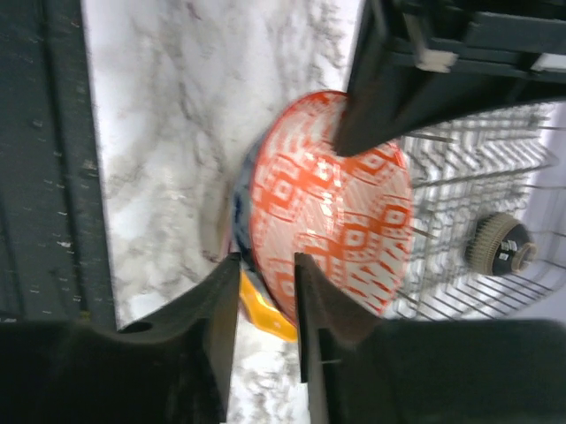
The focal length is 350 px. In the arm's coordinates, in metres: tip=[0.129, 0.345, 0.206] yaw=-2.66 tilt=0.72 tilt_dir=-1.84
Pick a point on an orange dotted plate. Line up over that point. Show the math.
Orange dotted plate: pixel (332, 208)
Where the gripper would land: (167, 172)
Offset right in the image ≈ 0.067 m
Offset up in the image ≈ -0.003 m
Image right, in the arm's axes = (cos(yaw), sin(yaw)) = (cos(-2.66), sin(-2.66)) = (-0.886, -0.463)
Image up, in the arm's axes = (-sin(yaw), cos(yaw)) = (0.463, -0.886)
Move = offset right · image right + offset up · image up = 0.067 · (-0.886, -0.463) + (-0.003) · (0.463, -0.886) = (-0.061, -0.028) m
New position = tip + move = (0.129, 0.345) + (-0.061, -0.028) = (0.068, 0.317) m
Length of the move = √((-0.061)² + (-0.028)²) = 0.067 m
Lined up before the move (within 0.02 m)? 0.067 ≥ 0.02, so no
